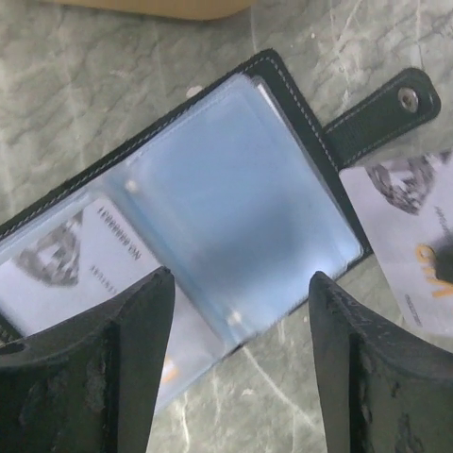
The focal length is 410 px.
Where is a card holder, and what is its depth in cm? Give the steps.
Location: (212, 200)
Endpoints: (104, 156), (233, 348)
Size in the image = √((233 - 104)² + (348 - 156)²) = 231 px
True size ≈ 9.8 cm
Depth = focal length × true size / size in the image = 410 × 9.8 / 231 = 17.4 cm
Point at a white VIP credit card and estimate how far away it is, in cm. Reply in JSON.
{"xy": [427, 198], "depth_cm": 13.8}
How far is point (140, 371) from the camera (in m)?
0.10
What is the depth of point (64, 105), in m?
0.16
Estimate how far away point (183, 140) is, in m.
0.16
